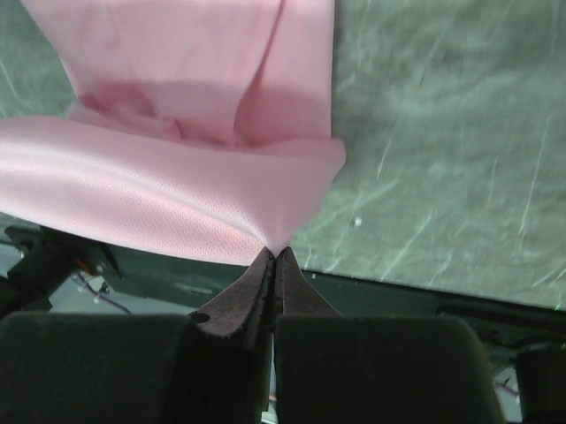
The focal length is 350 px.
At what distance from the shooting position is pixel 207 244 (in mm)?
159

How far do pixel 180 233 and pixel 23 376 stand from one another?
5.32 inches

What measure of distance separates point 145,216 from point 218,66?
0.114 metres

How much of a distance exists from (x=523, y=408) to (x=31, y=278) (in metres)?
0.558

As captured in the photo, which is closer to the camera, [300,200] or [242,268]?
[300,200]

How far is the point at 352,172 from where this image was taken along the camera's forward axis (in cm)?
25.6

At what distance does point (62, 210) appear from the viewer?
0.183m

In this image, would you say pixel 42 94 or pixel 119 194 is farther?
pixel 42 94

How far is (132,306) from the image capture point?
1.837 feet

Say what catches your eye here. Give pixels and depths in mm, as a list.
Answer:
- pink cloth (177, 177): 164 mm

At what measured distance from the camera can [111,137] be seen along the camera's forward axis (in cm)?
18.7

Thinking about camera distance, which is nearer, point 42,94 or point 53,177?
point 53,177

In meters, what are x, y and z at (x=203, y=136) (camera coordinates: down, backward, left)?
(-0.054, -0.255, 0.063)

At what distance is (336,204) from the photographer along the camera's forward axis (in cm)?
28.2

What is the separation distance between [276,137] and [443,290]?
200 millimetres

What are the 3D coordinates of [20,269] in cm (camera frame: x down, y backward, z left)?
(7.9, -45.4, 35.6)

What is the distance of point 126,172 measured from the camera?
170mm

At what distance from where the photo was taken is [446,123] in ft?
0.689
